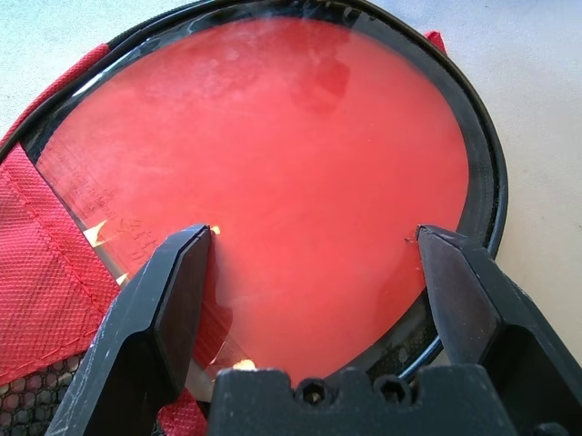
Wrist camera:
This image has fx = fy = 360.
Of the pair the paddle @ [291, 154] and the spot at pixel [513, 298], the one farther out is the paddle @ [291, 154].
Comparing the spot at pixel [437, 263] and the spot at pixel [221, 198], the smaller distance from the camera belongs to the spot at pixel [437, 263].
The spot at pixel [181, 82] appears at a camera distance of 155 millimetres.
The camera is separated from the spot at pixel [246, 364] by 110 millimetres.
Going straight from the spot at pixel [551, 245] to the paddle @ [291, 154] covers 100 millimetres.
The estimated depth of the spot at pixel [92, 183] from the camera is 134 millimetres.
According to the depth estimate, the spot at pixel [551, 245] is 127 millimetres from the camera.
